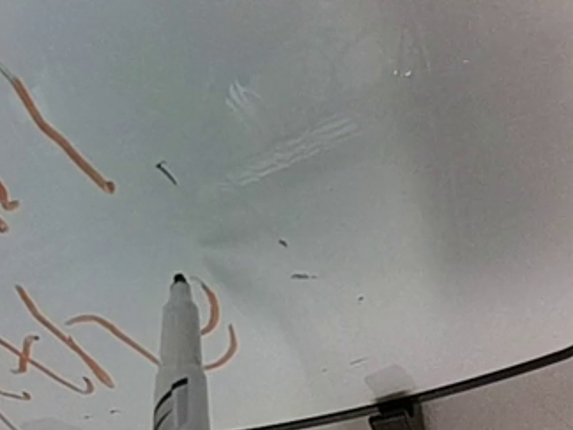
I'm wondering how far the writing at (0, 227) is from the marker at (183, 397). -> about 3.1 inches
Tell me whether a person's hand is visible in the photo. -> No, no hand is visible.
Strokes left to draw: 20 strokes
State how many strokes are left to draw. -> 20 strokes
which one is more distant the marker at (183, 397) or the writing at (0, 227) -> the writing
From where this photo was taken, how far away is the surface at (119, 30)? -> about 4.6 inches
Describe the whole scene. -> A white marker with a dark tip points up in front of a glossy, greyish whiteboard-like surface. Orange-brown strokes of writing run along the left side, with a few small dark marks and pale smudges elsewhere. A dark edge curves along the bottom right, with a small black piece attached to it.
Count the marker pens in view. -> One.
